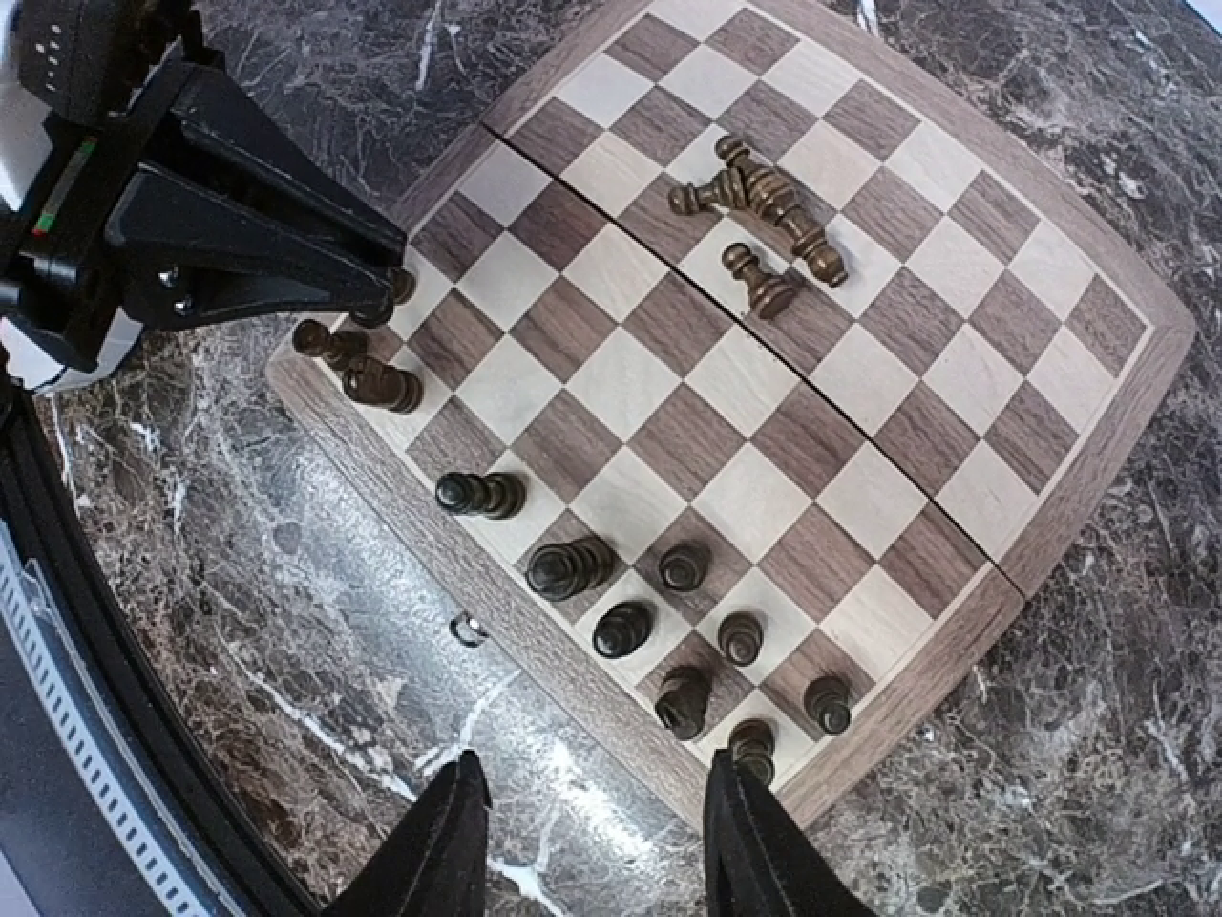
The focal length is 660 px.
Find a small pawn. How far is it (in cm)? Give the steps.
Pixel: (770, 295)
Opposite edges: (722, 256), (783, 308)
Size in the image = √((783 - 722)² + (308 - 256)²) = 80 px
Physical size ≈ 2.8 cm
Distance = focal length × physical size / size in the image = 660 × 2.8 / 80 = 23.1 cm
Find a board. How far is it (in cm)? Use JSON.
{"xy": [875, 453], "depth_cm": 21.0}
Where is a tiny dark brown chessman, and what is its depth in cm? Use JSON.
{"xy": [375, 383], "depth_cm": 21.6}
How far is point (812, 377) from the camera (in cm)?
21.6
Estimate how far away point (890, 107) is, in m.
0.22
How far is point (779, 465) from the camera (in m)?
0.22
